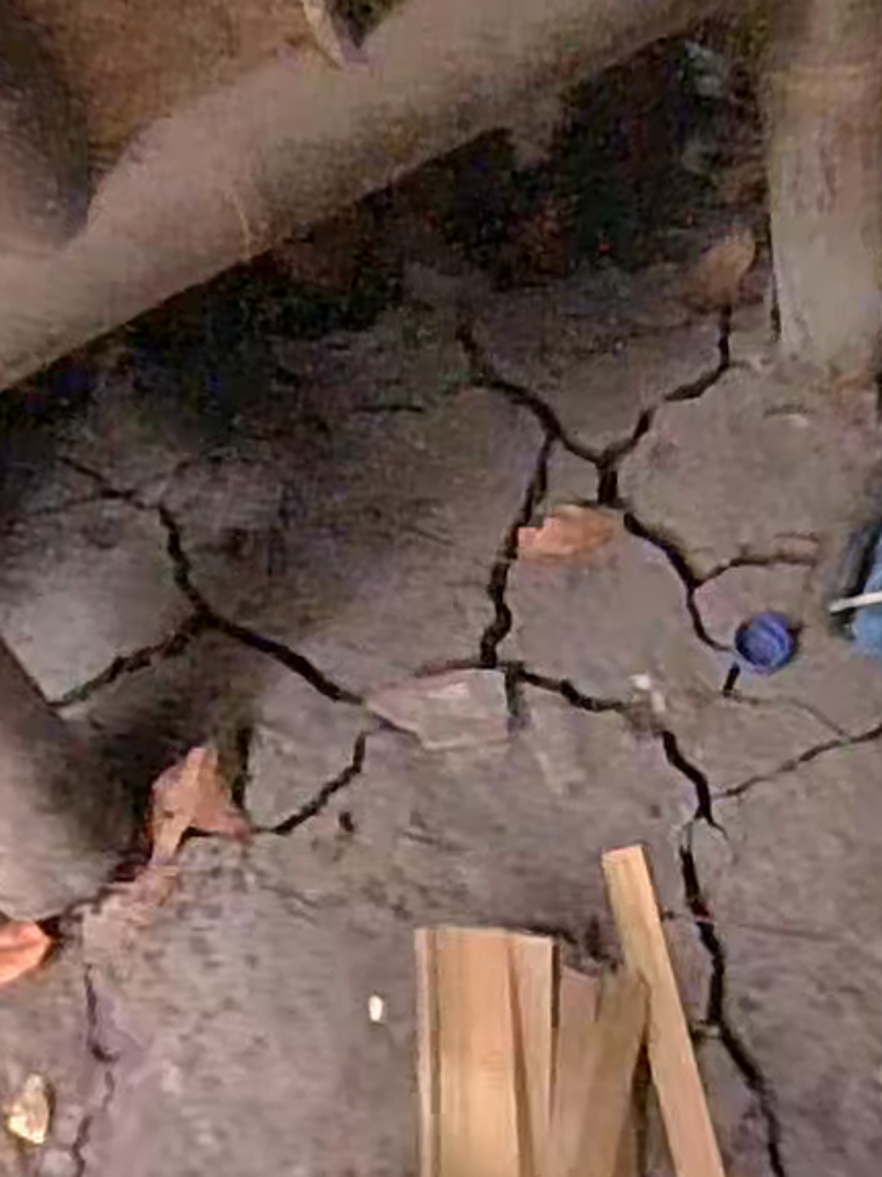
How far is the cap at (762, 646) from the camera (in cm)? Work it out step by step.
Edges: (733, 641), (798, 641)
Physical span ~ 3.7 cm
Span in pixels = 798 - 733 = 65 px
Focal length ~ 1430 px
Distance = focal length * physical span / span in pixels = 1430 * 3.7 / 65 = 81.4 cm
